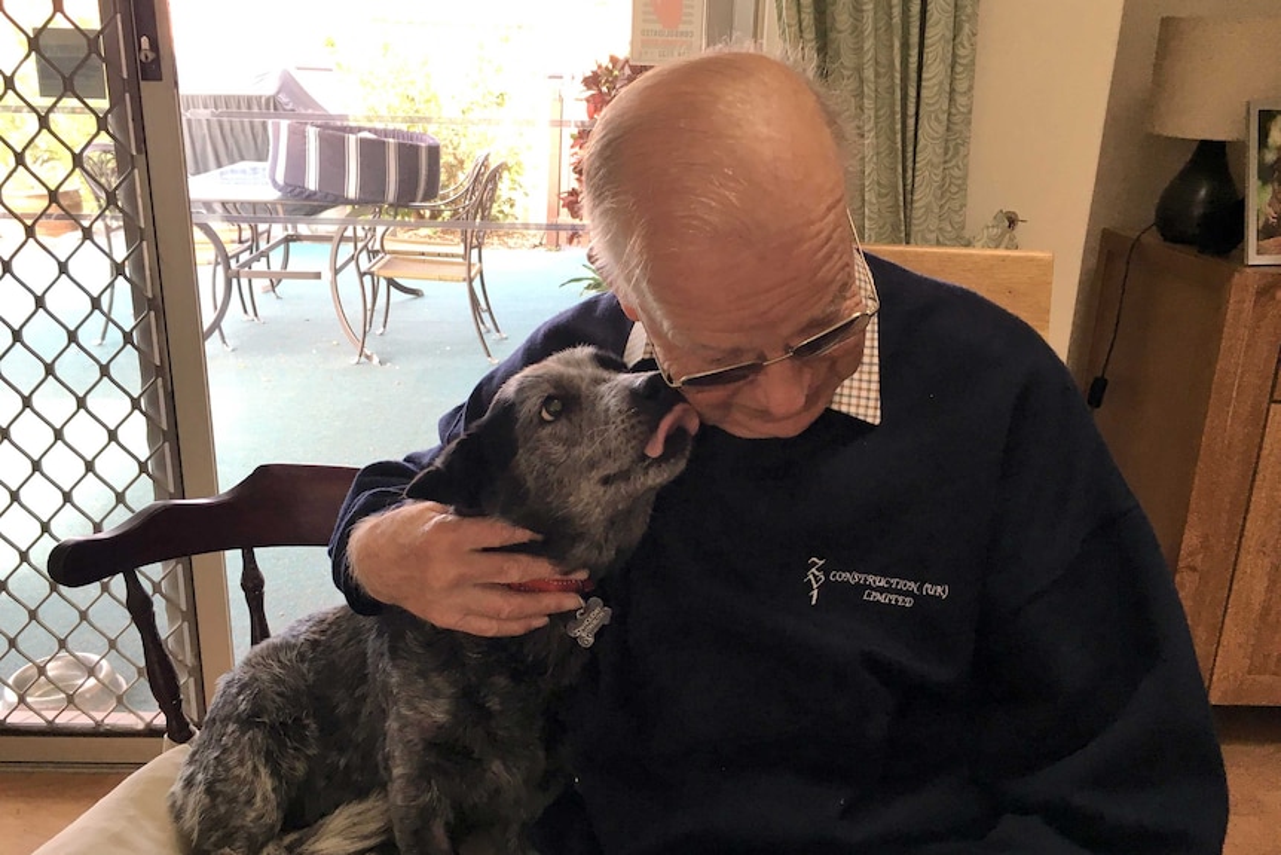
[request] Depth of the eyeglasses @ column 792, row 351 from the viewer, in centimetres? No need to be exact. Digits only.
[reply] 83
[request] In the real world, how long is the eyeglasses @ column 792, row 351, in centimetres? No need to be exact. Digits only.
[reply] 14
